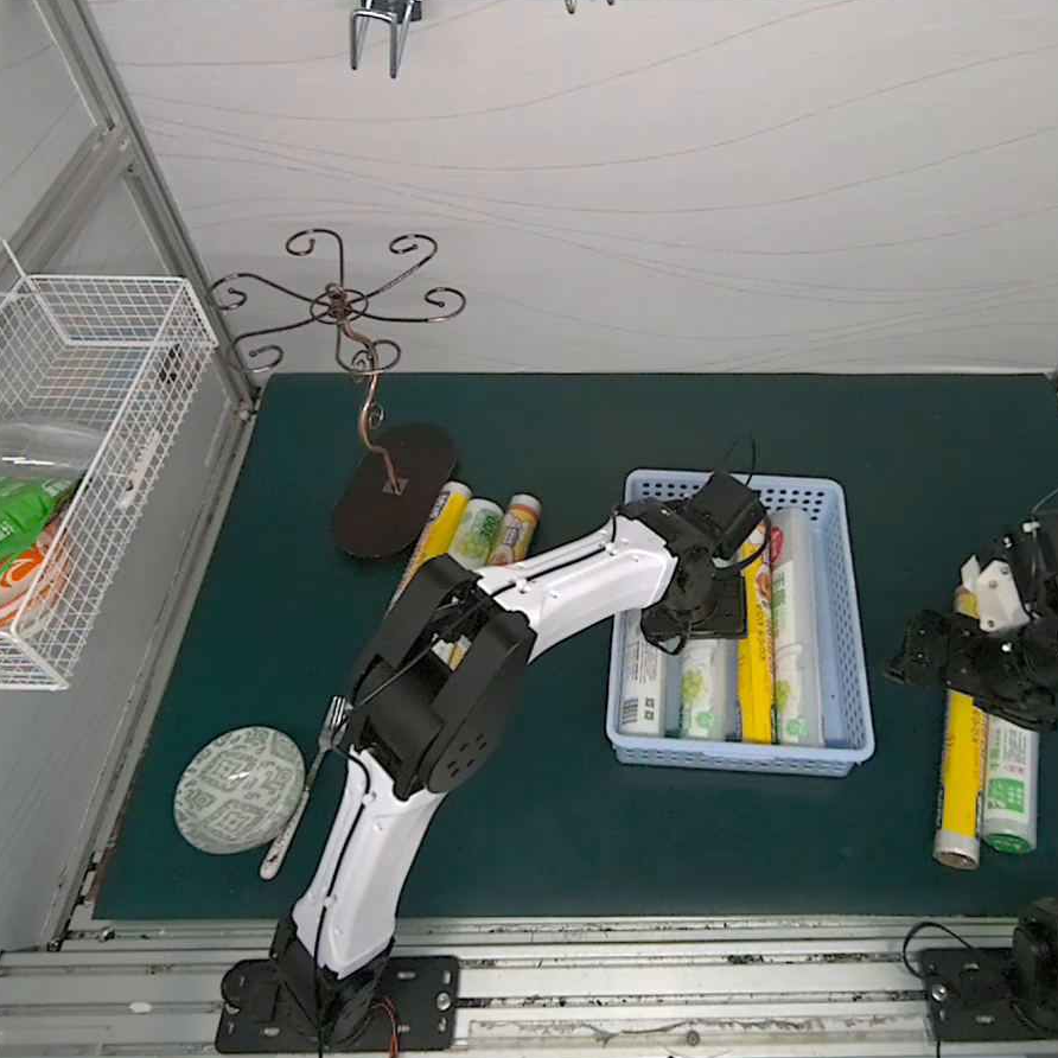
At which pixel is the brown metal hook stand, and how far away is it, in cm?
(382, 511), 107.6 cm
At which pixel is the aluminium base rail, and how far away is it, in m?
(517, 1008), 0.757 m
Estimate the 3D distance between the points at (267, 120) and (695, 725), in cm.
79.7
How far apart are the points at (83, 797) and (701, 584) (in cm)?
68.3
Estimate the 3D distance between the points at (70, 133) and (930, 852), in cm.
111.0
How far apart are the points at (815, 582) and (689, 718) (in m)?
0.227
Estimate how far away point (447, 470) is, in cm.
110.9
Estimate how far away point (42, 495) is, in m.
0.603
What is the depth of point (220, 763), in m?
0.848
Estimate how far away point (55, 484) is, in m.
0.617
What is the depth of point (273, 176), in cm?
100.9
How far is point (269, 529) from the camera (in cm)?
107.4
